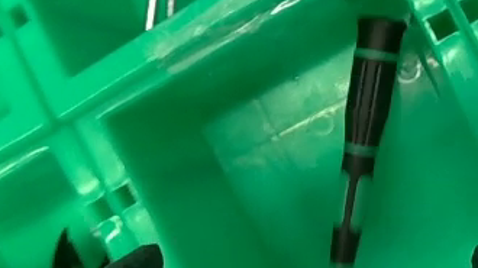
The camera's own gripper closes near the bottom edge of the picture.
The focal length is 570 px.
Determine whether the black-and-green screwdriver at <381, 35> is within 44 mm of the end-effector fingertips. nope
